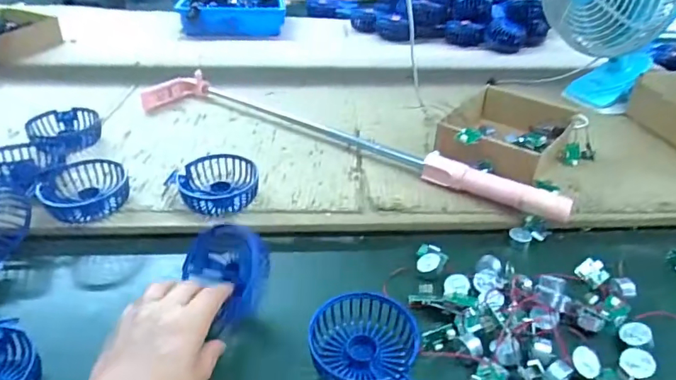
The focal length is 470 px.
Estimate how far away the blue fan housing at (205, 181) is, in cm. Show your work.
Edges: (164, 184), (258, 184)
Real span ≈ 11.1 cm
Span in the image = 258 - 164 = 94 px
Depth = focal length × real span / span in the image = 470 × 11.1 / 94 = 55.5 cm
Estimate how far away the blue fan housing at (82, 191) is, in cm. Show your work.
Edges: (37, 198), (129, 178)
Real span ≈ 10.9 cm
Span in the image = √((129 - 37)² + (198 - 178)²) = 94 px
Depth = focal length × real span / span in the image = 470 × 10.9 / 94 = 54.5 cm
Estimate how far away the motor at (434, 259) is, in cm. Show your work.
Edges: (417, 259), (448, 259)
Real span ≈ 3.3 cm
Span in the image = 448 - 417 = 31 px
Depth = focal length × real span / span in the image = 470 × 3.3 / 31 = 50.0 cm
